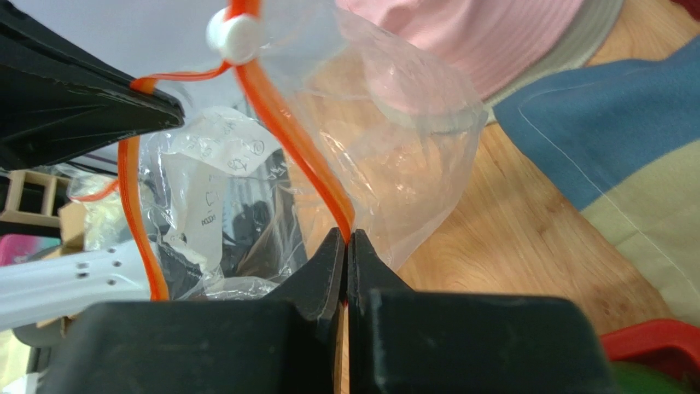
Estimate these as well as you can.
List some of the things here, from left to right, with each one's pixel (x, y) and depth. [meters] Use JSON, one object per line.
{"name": "cardboard box", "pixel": [72, 216], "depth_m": 1.070}
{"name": "pink cap", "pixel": [492, 42], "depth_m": 0.297}
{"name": "blue and beige cloth", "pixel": [620, 140], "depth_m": 0.204}

